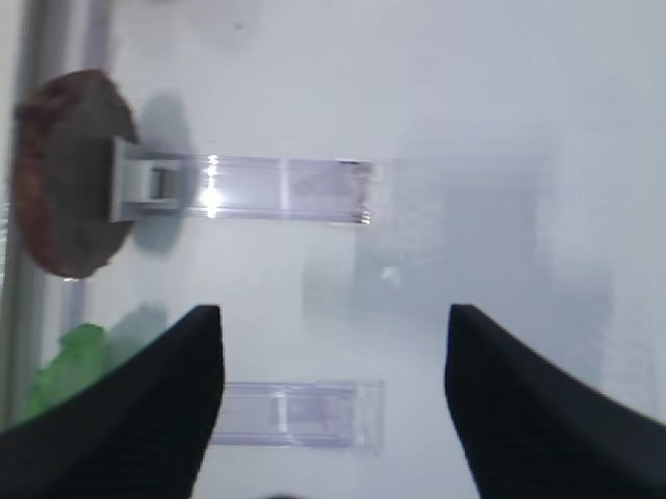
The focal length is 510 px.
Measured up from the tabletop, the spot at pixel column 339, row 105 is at 0 mm.
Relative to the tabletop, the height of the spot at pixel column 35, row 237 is 87 mm.
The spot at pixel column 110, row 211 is 44 mm above the tabletop.
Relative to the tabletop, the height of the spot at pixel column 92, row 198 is 60 mm.
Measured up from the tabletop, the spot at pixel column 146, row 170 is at 41 mm.
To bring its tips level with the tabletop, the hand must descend 157 mm.
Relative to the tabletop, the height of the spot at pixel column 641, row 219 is 0 mm.
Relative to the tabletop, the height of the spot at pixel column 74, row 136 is 78 mm.
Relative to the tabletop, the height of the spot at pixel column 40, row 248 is 84 mm.
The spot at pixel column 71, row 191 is 76 mm above the tabletop.
